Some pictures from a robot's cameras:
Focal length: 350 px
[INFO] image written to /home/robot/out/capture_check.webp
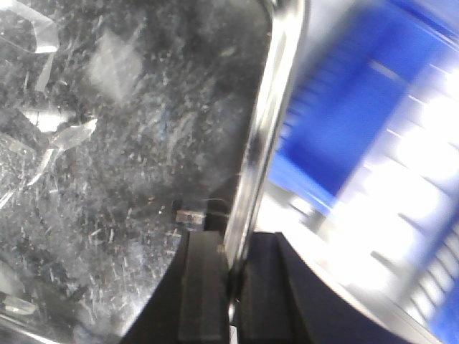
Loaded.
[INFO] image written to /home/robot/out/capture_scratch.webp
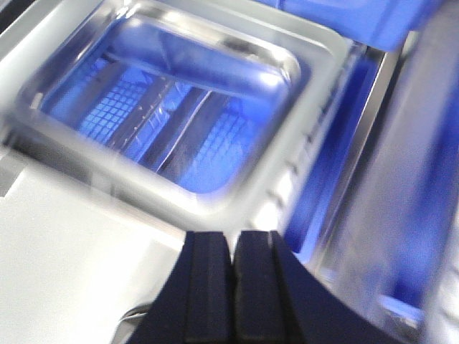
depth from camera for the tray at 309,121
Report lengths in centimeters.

32.2

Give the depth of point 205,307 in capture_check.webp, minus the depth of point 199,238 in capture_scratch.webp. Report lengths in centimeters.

-3.5

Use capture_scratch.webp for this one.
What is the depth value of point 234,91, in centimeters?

42.1

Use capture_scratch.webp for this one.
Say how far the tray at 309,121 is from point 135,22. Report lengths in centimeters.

21.7

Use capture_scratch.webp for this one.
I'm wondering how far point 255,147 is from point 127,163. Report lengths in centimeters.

11.8

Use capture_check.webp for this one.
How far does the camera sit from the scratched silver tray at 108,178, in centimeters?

15.2

